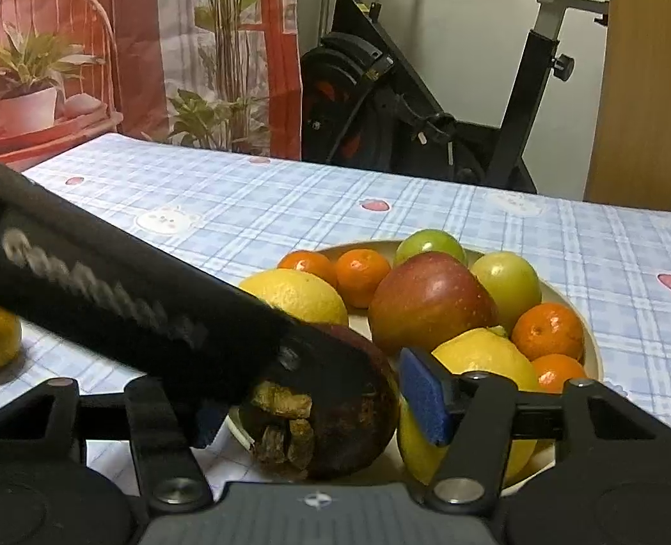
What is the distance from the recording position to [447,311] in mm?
207

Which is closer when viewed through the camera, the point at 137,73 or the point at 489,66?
the point at 137,73

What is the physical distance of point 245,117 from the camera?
1196 millimetres

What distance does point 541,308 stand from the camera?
0.764ft

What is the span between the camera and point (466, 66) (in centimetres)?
129.4

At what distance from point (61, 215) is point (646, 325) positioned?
330 millimetres

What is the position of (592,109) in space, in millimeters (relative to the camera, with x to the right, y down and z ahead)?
(672, -408, 1068)

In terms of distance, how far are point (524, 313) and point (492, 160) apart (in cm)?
89.3

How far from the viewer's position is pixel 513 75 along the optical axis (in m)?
1.19

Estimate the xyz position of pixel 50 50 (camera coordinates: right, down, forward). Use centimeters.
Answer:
(-59.6, -45.4, 79.8)

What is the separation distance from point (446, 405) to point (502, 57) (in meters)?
1.34

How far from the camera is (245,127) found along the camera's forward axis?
1.21 metres

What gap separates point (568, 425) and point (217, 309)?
0.07 m

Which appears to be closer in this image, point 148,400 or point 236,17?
point 148,400

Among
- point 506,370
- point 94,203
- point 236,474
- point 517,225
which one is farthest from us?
point 94,203

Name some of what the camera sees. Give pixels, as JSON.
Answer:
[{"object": "black exercise bike", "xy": [423, 95]}]

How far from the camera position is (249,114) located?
120.1 cm

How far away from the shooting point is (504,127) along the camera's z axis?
98.3cm
